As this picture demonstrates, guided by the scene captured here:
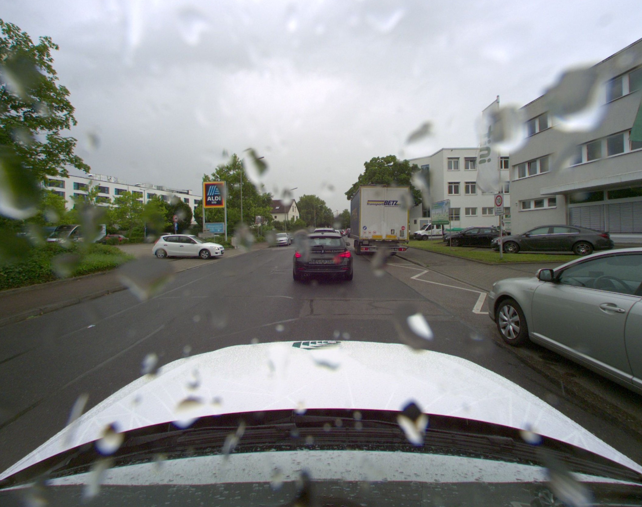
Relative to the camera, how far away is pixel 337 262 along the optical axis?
8.13 metres

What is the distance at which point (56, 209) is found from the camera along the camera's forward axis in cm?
2893

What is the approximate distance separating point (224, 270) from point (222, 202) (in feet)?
54.3

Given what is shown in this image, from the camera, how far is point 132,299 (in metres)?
7.39

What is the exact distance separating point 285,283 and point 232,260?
9502 millimetres

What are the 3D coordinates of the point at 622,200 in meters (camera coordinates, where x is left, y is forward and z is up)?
(-19.66, 19.74, 3.46)

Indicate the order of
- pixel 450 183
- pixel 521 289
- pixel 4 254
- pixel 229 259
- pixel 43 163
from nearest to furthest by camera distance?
pixel 521 289 → pixel 4 254 → pixel 43 163 → pixel 229 259 → pixel 450 183

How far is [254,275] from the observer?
1030 centimetres

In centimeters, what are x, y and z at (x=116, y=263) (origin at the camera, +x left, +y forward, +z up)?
(857, 1220, -39)

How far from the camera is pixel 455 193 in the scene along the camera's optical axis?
43252mm

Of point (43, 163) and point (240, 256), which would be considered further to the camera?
point (240, 256)

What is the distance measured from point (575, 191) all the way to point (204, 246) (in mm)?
26131

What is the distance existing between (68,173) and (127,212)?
3687cm

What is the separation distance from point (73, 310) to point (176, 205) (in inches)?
2589

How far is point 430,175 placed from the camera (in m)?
47.1

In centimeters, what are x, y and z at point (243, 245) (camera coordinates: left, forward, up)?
(779, 2936, 83)

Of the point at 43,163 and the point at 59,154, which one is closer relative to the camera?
the point at 43,163

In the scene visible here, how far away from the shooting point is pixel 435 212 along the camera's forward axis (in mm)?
21098

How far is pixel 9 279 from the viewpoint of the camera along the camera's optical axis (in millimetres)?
8051

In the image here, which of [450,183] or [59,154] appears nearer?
[59,154]

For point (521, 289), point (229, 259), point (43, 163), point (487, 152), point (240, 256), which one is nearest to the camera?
point (521, 289)

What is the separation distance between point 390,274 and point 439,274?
1.91m

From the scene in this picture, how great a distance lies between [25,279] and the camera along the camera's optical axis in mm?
8396
